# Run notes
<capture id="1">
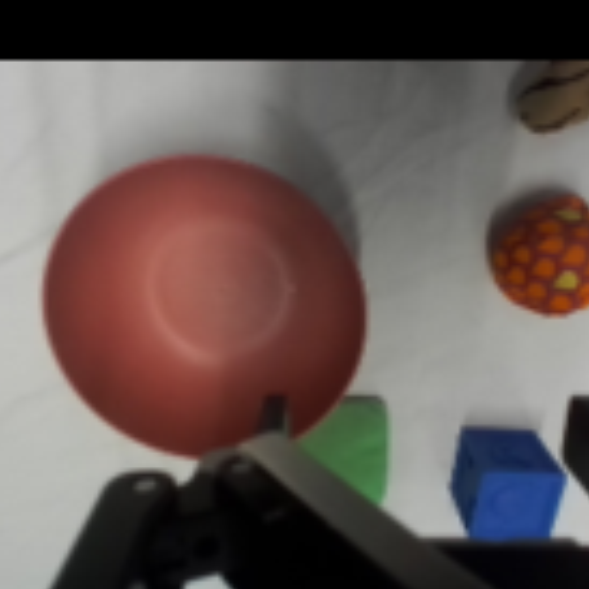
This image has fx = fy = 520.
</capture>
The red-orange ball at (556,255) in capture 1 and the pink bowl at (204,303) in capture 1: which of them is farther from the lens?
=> the pink bowl
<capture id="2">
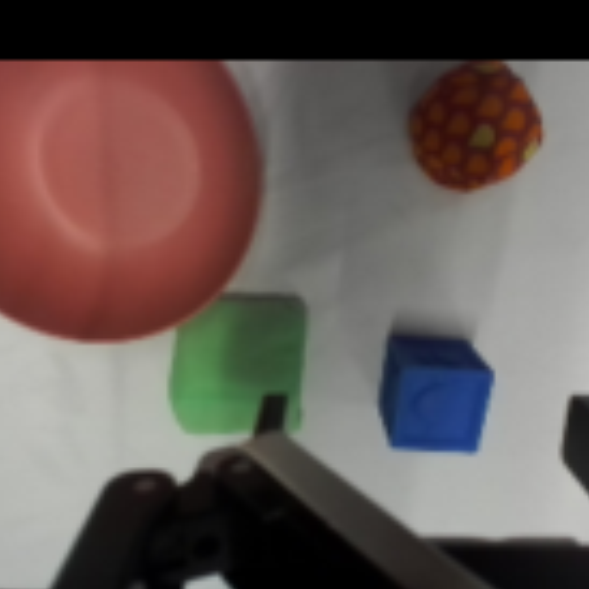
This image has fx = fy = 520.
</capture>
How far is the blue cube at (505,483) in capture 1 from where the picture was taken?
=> around 31.7 centimetres
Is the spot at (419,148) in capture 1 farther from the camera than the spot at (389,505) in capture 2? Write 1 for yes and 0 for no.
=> 0
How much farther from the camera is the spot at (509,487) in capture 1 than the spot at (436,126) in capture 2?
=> 4.5 centimetres
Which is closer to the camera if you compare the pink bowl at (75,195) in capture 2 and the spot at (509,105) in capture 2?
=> the spot at (509,105) in capture 2
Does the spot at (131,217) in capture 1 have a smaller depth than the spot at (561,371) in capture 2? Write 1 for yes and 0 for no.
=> 1
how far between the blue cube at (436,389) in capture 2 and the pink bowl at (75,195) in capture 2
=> around 24.3 centimetres
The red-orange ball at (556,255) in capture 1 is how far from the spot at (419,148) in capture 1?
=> around 10.1 centimetres
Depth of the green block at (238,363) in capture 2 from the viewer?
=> around 31.1 centimetres
